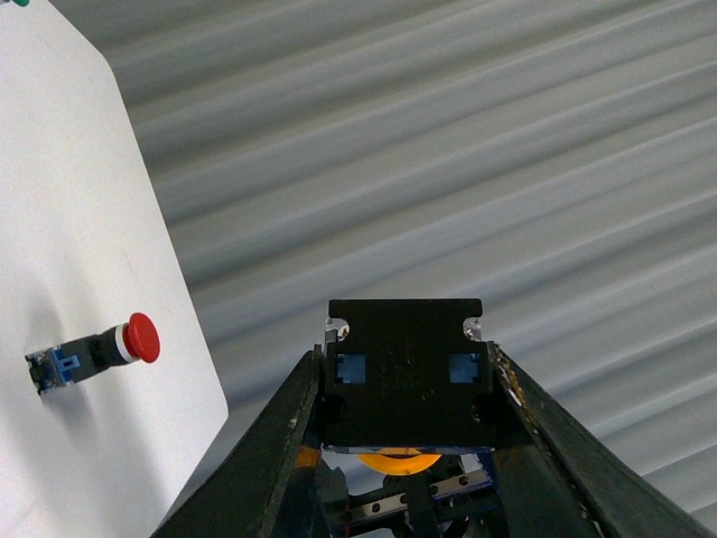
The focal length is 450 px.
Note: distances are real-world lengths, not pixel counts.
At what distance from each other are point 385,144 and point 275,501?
0.88 m

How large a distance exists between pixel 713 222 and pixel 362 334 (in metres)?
1.17

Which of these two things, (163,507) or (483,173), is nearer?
(163,507)

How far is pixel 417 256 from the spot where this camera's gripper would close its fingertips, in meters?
0.80

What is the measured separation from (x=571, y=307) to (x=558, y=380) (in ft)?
0.50

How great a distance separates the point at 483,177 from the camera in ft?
2.98

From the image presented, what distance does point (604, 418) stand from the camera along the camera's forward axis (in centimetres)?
93.6

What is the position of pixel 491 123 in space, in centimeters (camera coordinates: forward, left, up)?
(91.0, -27.2, 31.0)

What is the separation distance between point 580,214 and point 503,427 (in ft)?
3.17

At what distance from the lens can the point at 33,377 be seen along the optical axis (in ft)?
0.96

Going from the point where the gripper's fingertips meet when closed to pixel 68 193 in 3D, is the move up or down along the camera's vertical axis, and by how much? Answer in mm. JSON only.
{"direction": "up", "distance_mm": 99}

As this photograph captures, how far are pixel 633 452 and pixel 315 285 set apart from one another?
30.01 inches

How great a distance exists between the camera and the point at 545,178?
922mm

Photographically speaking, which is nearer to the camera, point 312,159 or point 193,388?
point 193,388

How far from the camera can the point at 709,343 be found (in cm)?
96.5

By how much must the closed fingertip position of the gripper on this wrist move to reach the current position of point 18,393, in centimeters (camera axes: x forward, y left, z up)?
(17.4, 22.0, -5.2)

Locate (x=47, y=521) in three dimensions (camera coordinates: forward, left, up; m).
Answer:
(0.266, 0.186, -0.148)

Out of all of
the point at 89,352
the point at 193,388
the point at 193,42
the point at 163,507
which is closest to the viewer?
the point at 89,352

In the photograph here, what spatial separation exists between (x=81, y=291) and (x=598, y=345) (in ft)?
3.07

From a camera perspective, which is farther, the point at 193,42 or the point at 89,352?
the point at 193,42

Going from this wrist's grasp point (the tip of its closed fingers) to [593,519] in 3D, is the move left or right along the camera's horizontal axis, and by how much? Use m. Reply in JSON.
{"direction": "right", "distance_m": 0.022}

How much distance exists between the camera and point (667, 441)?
0.95m

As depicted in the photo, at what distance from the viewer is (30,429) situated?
0.28 metres

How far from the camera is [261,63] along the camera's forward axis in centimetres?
86.0

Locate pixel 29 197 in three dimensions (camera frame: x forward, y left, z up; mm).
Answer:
(353, 262, 62)

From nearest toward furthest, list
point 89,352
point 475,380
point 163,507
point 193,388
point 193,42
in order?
1. point 475,380
2. point 89,352
3. point 163,507
4. point 193,388
5. point 193,42

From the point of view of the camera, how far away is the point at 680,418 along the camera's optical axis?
3.136ft
